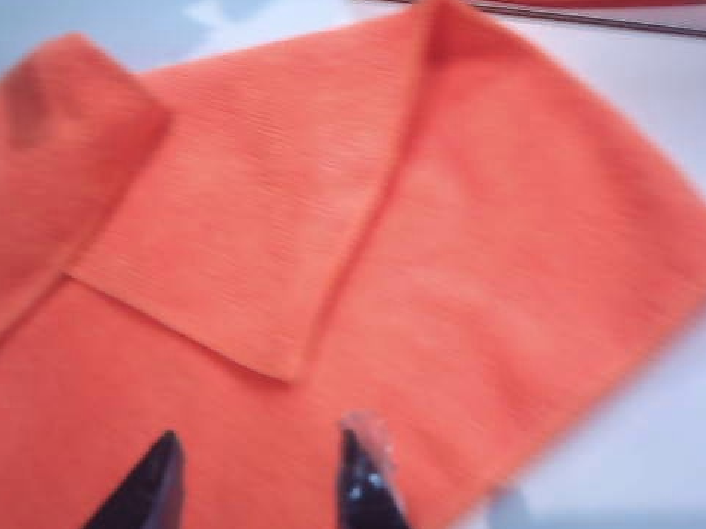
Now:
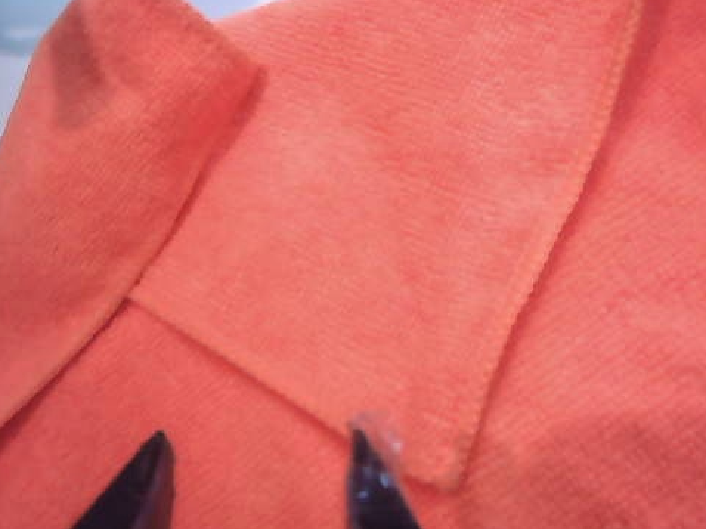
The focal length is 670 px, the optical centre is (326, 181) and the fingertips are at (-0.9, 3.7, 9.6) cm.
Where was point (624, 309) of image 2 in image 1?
[404, 270]
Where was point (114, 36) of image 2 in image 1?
[60, 81]
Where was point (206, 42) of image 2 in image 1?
[130, 89]
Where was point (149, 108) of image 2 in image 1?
[87, 134]
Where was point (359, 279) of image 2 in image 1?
[238, 256]
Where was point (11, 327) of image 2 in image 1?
out of view
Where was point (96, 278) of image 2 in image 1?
[43, 257]
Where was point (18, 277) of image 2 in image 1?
out of view
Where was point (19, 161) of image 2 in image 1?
out of view
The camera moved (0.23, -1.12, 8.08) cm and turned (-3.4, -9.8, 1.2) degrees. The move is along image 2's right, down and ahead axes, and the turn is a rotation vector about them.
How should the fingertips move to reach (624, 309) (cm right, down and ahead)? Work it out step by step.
Match in image 1: (404, 270)
Lens distortion: small
Without the rotation = (404, 270) rotated by (3.4, 9.8, -1.2) degrees = (524, 229)
Disparity in x = 524 - 624 = -100 px
Pixels from centre = 524 - 326 = 198 px
Depth = (focal length · move right - pixels from centre · move ahead) / disparity = (670 · 0.23 - 198 · 8.08) / (-100) = (154.1 - 1599.84) / (-100) = -1445.74 / (-100) = 14.5 cm
Right of the camera = (x - centre x) · depth / focal length = (624 - 326) · 14.5 / 670 = 6.4 cm
Down from the camera = (y - centre y) · depth / focal length = (309 - 181) · 14.5 / 670 = 2.8 cm
Offset = (right, down, depth) - fingertips = (6.4, 2.8, 14.5) - (-0.9, 3.7, 9.6) = (7.3, -0.9, 4.9) cm
Would closing now pinch that exact spot? no
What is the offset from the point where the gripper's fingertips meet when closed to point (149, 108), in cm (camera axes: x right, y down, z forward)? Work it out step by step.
Match in image 1: (87, 134)
Lens distortion: small
Without the rotation = (87, 134) rotated by (3.4, 9.8, -1.2) degrees = (208, 100)
Disparity in x = 208 - 149 = 59 px
Pixels from centre = 208 - 326 = -118 px
Depth = (focal length · move right - pixels from centre · move ahead) / disparity = (670 · 0.23 - (-118) · 8.08) / 59 = (154.1 - (-953.44)) / 59 = 1107.54 / 59 = 18.8 cm
Right of the camera = (x - centre x) · depth / focal length = (149 - 326) · 18.8 / 670 = -5.0 cm
Down from the camera = (y - centre y) · depth / focal length = (108 - 181) · 18.8 / 670 = -2.0 cm
Offset = (right, down, depth) - fingertips = (-5.0, -2.0, 18.8) - (-0.9, 3.7, 9.6) = (-4.1, -5.7, 9.2) cm
Would closing now pinch that exact spot? no
